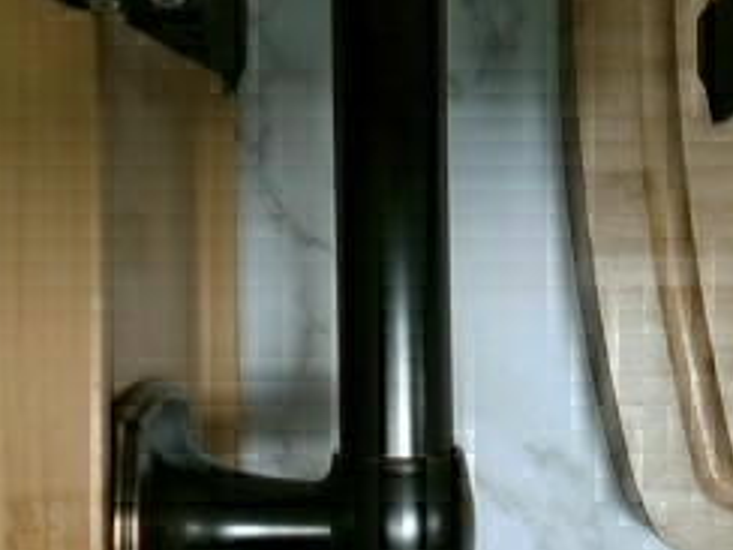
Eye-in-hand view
> Need the farther of the handle at pixel (395, 226) and the surface at (482, 79) from the camera.
surface at (482, 79)
